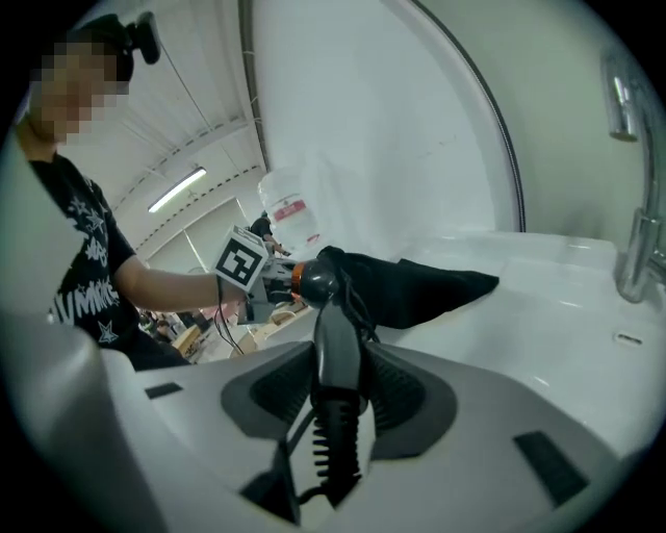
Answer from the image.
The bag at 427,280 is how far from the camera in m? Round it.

Looks like 0.22 m.

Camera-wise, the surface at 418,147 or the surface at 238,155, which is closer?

The surface at 418,147 is closer to the camera.

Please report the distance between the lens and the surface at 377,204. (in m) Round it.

It's 0.57 m away.

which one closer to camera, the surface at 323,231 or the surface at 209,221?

The surface at 323,231, it seems.

